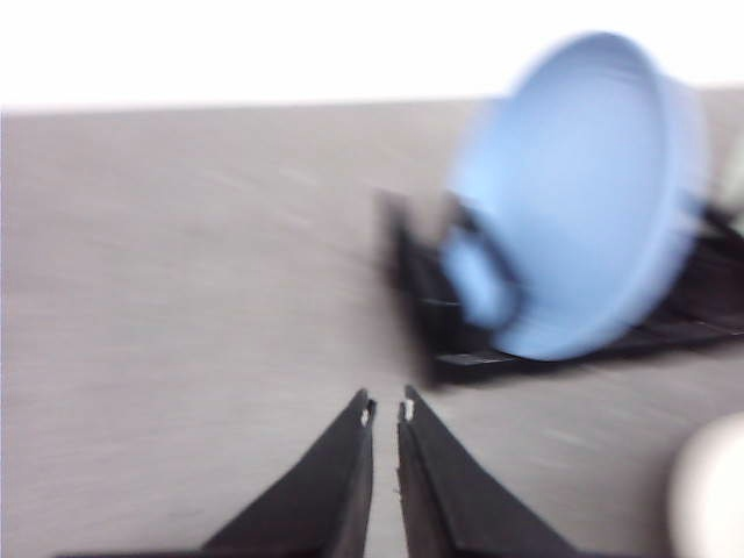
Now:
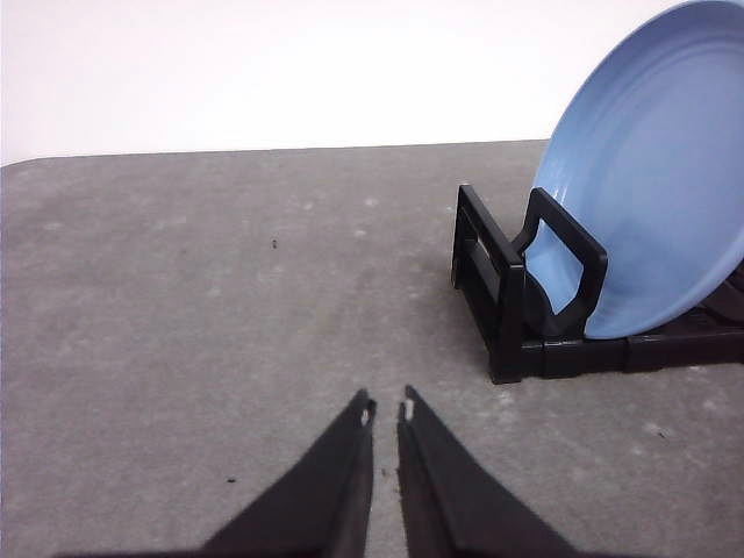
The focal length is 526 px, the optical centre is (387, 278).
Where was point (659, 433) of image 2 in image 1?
[557, 438]
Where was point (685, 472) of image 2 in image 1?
[574, 478]
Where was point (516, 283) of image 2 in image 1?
[436, 316]
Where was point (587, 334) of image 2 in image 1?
[500, 348]
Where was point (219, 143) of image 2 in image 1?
[131, 96]
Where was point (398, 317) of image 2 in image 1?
[328, 322]
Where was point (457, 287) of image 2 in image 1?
[385, 284]
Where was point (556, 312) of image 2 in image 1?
[474, 320]
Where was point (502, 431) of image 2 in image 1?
hidden
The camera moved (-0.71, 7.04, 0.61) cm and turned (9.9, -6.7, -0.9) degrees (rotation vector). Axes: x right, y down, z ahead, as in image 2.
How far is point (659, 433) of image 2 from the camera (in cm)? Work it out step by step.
In image 1: (557, 438)
Lens distortion: small
Corrected for the turn = (557, 438) rotated by (-9.9, 6.7, 0.9) degrees = (640, 559)
Disparity in y = 559 - 433 = 126 px
Pixels from centre = 559 - 278 = 281 px
Depth = (focal length × move down - pixels from centre × move ahead) / disparity = (526 × 7.04 - 281 × 0.61) / 126 = (3703.04 - 171.41) / 126 = 3531.63 / 126 = 28.0 cm
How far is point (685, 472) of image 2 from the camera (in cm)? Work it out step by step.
In image 1: (574, 478)
Lens distortion: small
Corrected for the turn = (574, 478) rotated by (-9.9, 6.7, 0.9) degrees = (663, 609)
Disparity in y = 609 - 472 = 137 px
Pixels from centre = 609 - 278 = 331 px
Depth = (focal length × move down - pixels from centre × move ahead) / disparity = (526 × 7.04 - 331 × 0.61) / 137 = (3703.04 - 201.91) / 137 = 3501.13 / 137 = 25.6 cm
